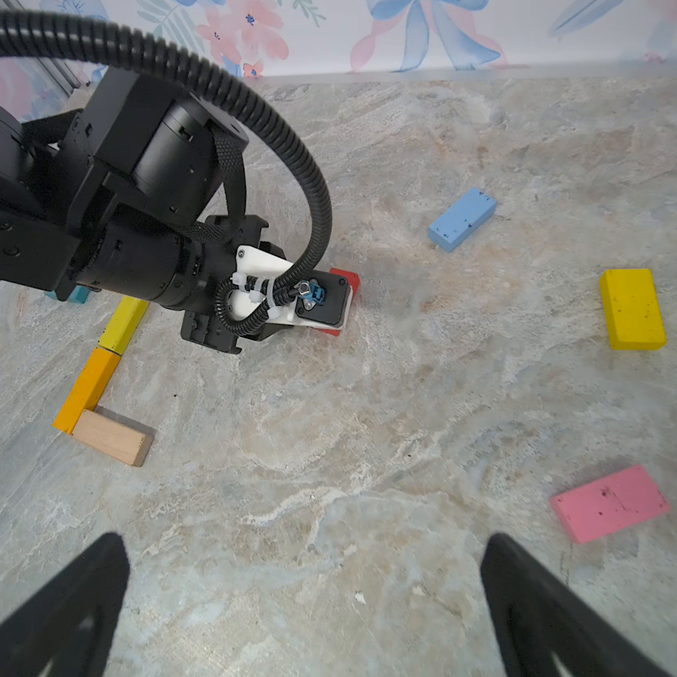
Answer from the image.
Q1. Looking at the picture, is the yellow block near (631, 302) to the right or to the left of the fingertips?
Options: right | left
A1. right

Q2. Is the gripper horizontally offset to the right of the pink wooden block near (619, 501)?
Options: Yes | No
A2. No

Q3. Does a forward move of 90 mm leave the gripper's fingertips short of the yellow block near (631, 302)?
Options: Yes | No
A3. Yes

